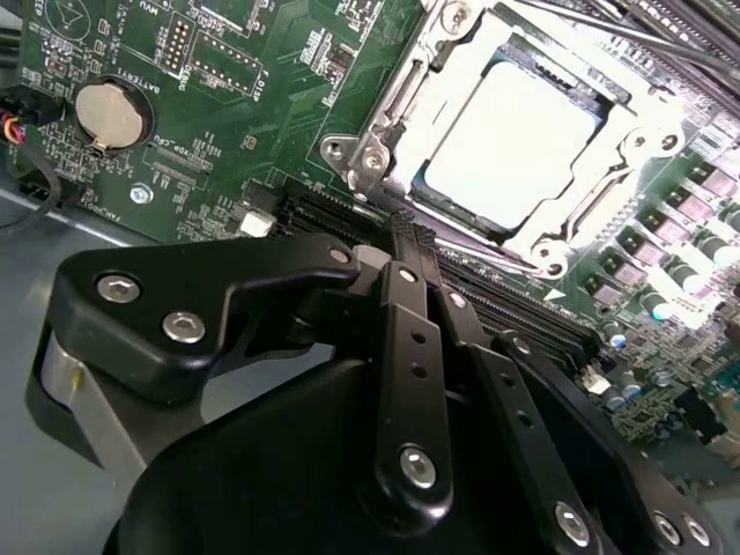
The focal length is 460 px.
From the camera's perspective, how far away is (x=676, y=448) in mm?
218

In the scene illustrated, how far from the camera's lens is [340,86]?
140 millimetres

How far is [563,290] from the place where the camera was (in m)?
0.180

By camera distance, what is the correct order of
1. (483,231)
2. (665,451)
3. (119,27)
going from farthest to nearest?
(665,451), (483,231), (119,27)

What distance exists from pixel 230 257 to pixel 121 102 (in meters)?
0.081

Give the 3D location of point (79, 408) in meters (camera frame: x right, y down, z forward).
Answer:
(-0.046, 0.021, 0.073)

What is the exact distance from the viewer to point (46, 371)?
7.6cm

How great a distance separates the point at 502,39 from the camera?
127mm

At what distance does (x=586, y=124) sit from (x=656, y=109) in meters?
0.025

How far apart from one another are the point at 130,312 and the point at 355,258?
0.058 meters

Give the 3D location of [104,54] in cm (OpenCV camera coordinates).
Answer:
(-7.9, -6.6, 13.6)

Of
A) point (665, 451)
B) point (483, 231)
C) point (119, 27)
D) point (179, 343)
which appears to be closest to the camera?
point (179, 343)

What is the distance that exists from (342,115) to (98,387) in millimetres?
107

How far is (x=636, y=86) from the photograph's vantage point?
138 mm

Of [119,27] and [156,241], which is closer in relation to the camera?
[119,27]

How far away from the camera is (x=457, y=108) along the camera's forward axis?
137mm

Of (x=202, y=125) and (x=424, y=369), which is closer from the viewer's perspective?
(x=424, y=369)

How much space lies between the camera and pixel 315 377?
81 millimetres

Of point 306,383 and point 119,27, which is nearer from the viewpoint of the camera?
point 306,383

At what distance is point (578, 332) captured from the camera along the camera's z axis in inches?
7.35

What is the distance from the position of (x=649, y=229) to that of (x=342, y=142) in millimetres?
112

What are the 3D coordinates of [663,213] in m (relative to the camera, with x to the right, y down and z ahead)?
(0.103, -0.022, 0.159)

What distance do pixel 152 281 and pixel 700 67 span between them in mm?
160
